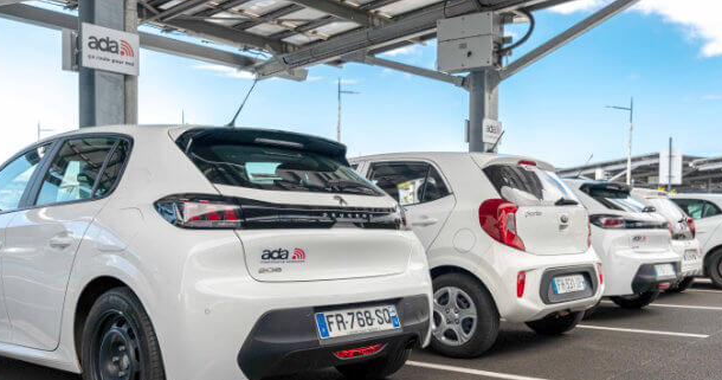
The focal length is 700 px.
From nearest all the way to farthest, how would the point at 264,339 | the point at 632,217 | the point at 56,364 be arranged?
the point at 264,339 → the point at 56,364 → the point at 632,217

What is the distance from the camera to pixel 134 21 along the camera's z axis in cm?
861

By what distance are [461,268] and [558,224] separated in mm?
840

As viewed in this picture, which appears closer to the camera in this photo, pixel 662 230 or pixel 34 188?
pixel 34 188

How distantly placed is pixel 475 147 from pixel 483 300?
30.5ft

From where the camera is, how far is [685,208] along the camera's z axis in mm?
11057

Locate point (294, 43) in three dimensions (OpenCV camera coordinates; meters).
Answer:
(-1.68, -3.71, 17.83)

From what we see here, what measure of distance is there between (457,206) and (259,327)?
241cm

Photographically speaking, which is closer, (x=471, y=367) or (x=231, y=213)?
(x=231, y=213)

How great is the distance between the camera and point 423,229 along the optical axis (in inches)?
212

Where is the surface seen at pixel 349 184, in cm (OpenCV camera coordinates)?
(-6, -3, 394)

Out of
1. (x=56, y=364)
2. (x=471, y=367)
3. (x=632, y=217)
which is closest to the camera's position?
(x=56, y=364)

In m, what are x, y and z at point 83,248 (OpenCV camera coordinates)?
(-1.41, 0.30, 3.61)

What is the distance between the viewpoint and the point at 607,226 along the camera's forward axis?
22.5ft

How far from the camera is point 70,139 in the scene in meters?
4.30

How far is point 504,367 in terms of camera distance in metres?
4.88

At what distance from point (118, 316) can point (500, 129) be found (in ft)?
39.4

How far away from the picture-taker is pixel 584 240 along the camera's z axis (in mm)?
5581

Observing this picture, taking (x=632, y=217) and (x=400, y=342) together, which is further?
(x=632, y=217)

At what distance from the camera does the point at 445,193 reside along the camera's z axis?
5.41 meters

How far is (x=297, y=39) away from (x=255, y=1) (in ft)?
10.1

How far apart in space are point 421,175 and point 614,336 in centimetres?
233

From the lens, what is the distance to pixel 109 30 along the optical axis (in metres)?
8.08
